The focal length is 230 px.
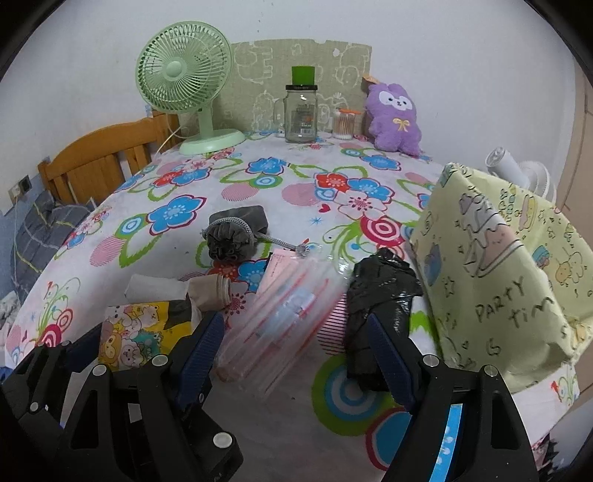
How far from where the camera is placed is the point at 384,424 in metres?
0.10

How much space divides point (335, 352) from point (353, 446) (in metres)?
0.07

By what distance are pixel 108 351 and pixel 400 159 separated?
55.2cm

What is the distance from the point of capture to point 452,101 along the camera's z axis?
458 mm

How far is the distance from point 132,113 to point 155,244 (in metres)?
0.67

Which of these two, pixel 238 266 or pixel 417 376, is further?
pixel 238 266

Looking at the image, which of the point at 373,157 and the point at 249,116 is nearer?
the point at 373,157

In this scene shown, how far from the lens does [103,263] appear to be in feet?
0.66

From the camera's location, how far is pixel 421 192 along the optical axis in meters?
0.32

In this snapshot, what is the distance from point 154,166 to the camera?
0.43m

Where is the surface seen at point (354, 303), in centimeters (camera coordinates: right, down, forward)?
(4.0, 3.3, 14.8)

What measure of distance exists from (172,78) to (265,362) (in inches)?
19.56

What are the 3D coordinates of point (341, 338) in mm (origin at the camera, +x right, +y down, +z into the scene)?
(33, 58, 149)

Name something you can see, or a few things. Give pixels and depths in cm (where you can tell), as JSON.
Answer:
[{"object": "purple plush", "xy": [394, 116], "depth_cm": 43.2}, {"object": "green fan", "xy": [185, 81], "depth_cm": 31.4}, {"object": "cotton-swab tub", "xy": [344, 124], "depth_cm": 50.0}, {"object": "crumpled black bag", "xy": [375, 309]}, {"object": "beige rolled sock", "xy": [209, 292], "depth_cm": 15.9}, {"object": "glass jar", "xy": [300, 115]}]

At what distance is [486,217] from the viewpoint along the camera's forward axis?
9.3 centimetres

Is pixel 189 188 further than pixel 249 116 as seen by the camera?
No

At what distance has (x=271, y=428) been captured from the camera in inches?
4.09

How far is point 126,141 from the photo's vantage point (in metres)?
0.55
